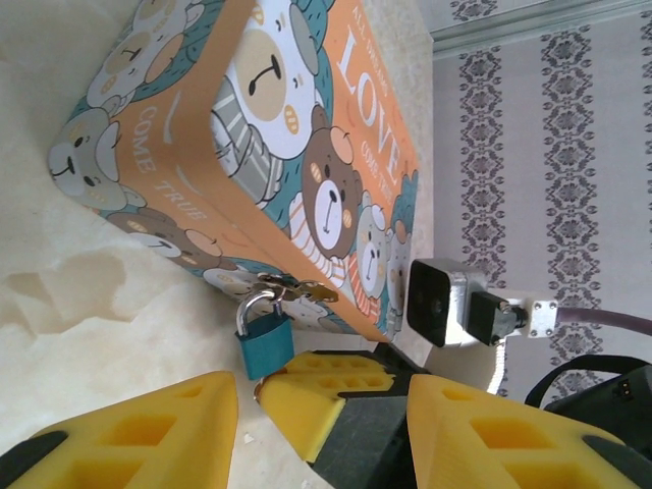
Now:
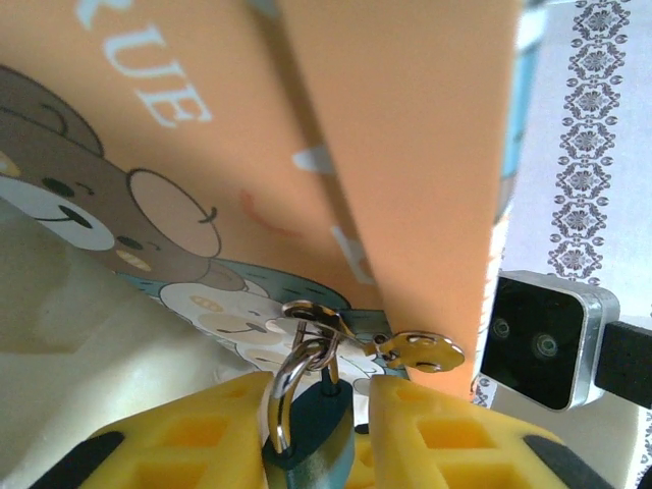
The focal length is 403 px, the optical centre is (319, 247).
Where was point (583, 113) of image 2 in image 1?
[561, 132]
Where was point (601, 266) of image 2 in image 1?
[599, 270]
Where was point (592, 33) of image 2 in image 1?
[559, 61]
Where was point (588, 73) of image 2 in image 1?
[561, 96]
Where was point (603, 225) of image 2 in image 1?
[595, 232]
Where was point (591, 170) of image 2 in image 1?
[576, 182]
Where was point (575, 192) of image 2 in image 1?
[564, 203]
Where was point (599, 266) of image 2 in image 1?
[597, 270]
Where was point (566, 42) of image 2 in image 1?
[537, 71]
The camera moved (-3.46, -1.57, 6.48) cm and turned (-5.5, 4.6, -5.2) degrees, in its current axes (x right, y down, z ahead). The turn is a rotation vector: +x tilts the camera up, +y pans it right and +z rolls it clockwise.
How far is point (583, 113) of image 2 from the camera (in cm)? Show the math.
In image 1: (561, 132)
Lens distortion: small
With the camera's turn undone = (561, 132) rotated by (5.5, -4.6, 5.2) degrees = (536, 116)
Parallax in x = 536 − 583 = -47 px
Pixels from centre = 536 − 319 = 217 px
Depth = (focal length × move right − pixels from centre × move ahead) ÷ parallax = (403 × (-3.46) − 217 × 6.48) ÷ (-47) = (-1394.38 − 1406.16) ÷ (-47) = -2800.54 ÷ (-47) = 59.6 cm
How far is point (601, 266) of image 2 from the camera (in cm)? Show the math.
In image 1: (599, 270)
Lens distortion: small
With the camera's turn undone = (599, 270) rotated by (5.5, -4.6, 5.2) degrees = (551, 254)
Parallax in x = 551 − 601 = -50 px
Pixels from centre = 551 − 319 = 232 px
Depth = (focal length × move right − pixels from centre × move ahead) ÷ parallax = (403 × (-3.46) − 232 × 6.48) ÷ (-50) = (-1394.38 − 1503.36) ÷ (-50) = -2897.74 ÷ (-50) = 58.0 cm
